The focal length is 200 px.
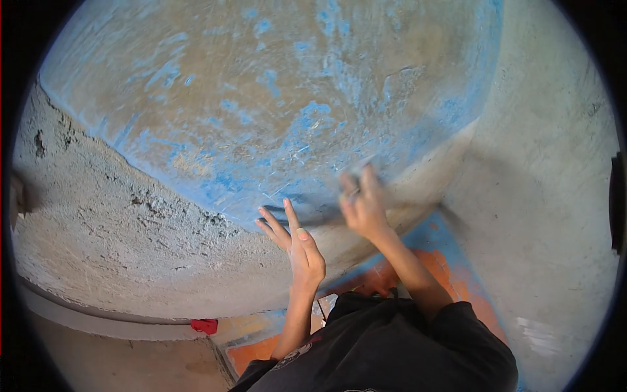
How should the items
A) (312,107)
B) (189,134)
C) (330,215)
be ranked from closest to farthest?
(189,134) → (312,107) → (330,215)

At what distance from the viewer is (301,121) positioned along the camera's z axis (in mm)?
245

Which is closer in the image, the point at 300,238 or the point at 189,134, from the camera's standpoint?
the point at 189,134

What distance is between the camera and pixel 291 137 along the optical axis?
0.258 metres

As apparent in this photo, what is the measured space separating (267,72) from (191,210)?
22.2 centimetres

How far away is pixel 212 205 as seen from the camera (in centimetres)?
27.8

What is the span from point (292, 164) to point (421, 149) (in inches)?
13.77

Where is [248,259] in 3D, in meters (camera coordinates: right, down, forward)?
(-0.176, 0.141, 0.470)

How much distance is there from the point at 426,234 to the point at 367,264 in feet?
1.519

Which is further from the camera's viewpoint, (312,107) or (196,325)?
(196,325)

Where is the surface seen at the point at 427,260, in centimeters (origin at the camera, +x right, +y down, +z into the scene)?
(73.8, 38.3, 118.0)

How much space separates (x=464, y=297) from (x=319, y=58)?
154.7cm

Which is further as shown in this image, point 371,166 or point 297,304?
point 371,166

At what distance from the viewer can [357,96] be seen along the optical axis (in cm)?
24.9

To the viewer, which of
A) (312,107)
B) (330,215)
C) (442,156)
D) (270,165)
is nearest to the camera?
(312,107)

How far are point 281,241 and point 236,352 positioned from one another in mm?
1690

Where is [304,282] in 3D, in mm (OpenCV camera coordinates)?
(-24, 139, 336)

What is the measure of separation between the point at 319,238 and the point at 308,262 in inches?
10.10

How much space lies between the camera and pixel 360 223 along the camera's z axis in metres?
0.408

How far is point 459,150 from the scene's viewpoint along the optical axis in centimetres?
61.6

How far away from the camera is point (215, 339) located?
1.333 meters

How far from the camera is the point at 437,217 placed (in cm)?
118.9

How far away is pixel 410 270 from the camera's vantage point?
365mm
